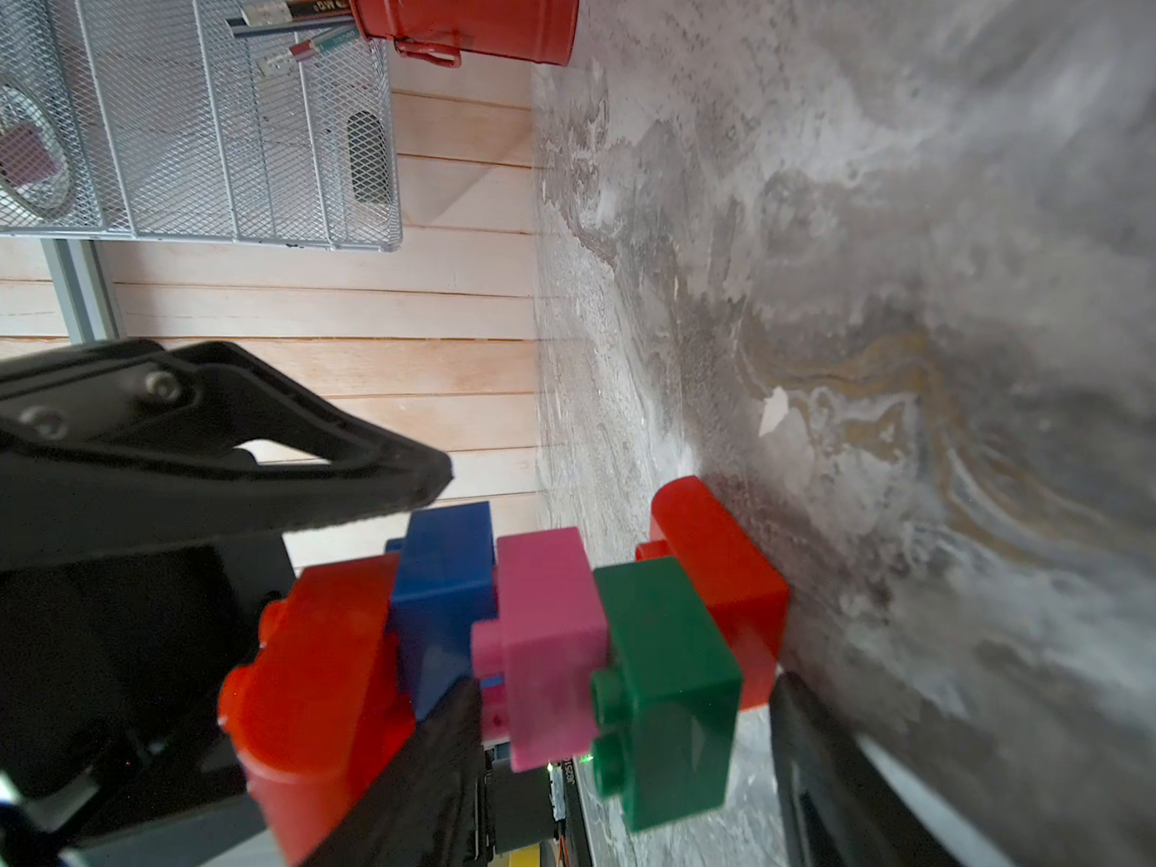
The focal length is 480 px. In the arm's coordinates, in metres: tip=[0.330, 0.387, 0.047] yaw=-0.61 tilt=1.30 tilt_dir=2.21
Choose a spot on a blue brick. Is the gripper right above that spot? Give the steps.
Blue brick: pixel (443, 588)
Where the gripper would land: (744, 681)
Offset right in the image ≈ -0.010 m
Offset up in the image ≈ 0.022 m
Image right, in the arm's axes = (cos(yaw), sin(yaw)) = (cos(-0.61), sin(-0.61)) = (0.820, -0.573)
Image up, in the arm's axes = (-sin(yaw), cos(yaw)) = (0.573, 0.820)
Move = offset right · image right + offset up · image up = -0.010 · (0.820, -0.573) + 0.022 · (0.573, 0.820) = (0.004, 0.024) m
New position = tip + move = (0.330, 0.387) + (0.004, 0.024) = (0.334, 0.411) m
Length of the move = √(0.004² + 0.024²) = 0.024 m
Lined up (within 0.02 m)? 0.024 ≥ 0.02, so no
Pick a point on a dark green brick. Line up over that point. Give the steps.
Dark green brick: pixel (665, 693)
Where the gripper would land: (744, 681)
Offset right in the image ≈ 0.019 m (measured parallel to the ground, though from here the point appears left of the landing spot)
Offset up in the image ≈ 0.015 m (measured parallel to the ground, though from here the point appears below the landing spot)
Image right, in the arm's axes = (cos(yaw), sin(yaw)) = (cos(-0.61), sin(-0.61)) = (0.820, -0.573)
Image up, in the arm's axes = (-sin(yaw), cos(yaw)) = (0.573, 0.820)
Move = offset right · image right + offset up · image up = 0.019 · (0.820, -0.573) + 0.015 · (0.573, 0.820) = (0.024, 0.001) m
New position = tip + move = (0.330, 0.387) + (0.024, 0.001) = (0.354, 0.388) m
Length of the move = √(0.024² + 0.001²) = 0.024 m
Already lined up (within 0.02 m)? 0.024 ≥ 0.02, so no
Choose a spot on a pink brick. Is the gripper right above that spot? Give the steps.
Pink brick: pixel (545, 645)
Where the gripper would land: (744, 681)
Offset right in the image ≈ 0.006 m (measured parallel to the ground, though from here the point appears left of the landing spot)
Offset up in the image ≈ 0.018 m
Image right, in the arm's axes = (cos(yaw), sin(yaw)) = (cos(-0.61), sin(-0.61)) = (0.820, -0.573)
Image up, in the arm's axes = (-sin(yaw), cos(yaw)) = (0.573, 0.820)
Move = offset right · image right + offset up · image up = 0.006 · (0.820, -0.573) + 0.018 · (0.573, 0.820) = (0.015, 0.011) m
New position = tip + move = (0.330, 0.387) + (0.015, 0.011) = (0.345, 0.398) m
Length of the move = √(0.015² + 0.011²) = 0.019 m
Lined up (within 0.02 m)? 0.019 < 0.02, so yes
